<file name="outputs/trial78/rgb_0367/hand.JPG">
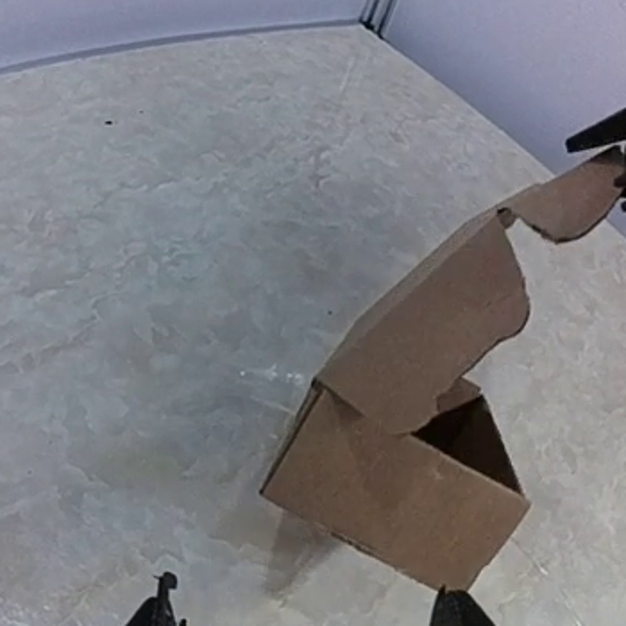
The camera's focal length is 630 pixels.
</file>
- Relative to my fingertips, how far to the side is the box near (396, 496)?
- Right 0.036 meters
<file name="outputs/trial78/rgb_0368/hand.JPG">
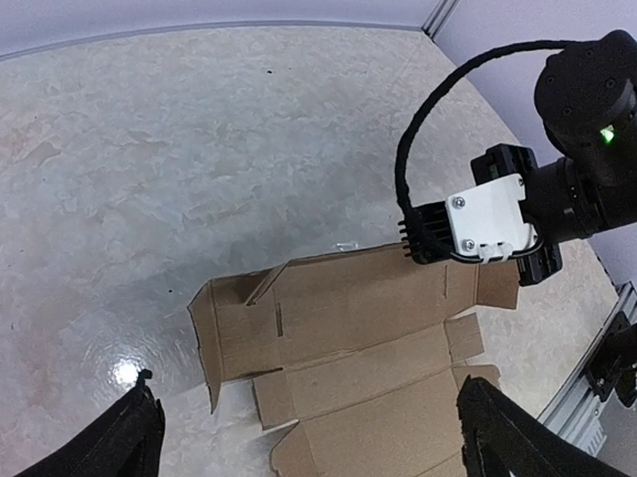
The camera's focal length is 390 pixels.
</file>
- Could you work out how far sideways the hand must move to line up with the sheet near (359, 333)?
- Right 0.050 meters
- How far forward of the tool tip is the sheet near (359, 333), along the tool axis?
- ~0.201 meters
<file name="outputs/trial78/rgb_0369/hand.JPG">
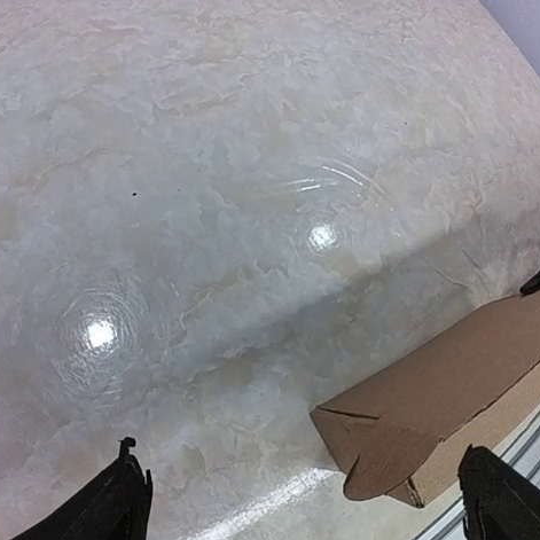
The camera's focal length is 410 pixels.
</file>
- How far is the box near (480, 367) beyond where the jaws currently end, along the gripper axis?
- ~0.092 meters
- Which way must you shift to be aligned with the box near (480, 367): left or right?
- Right
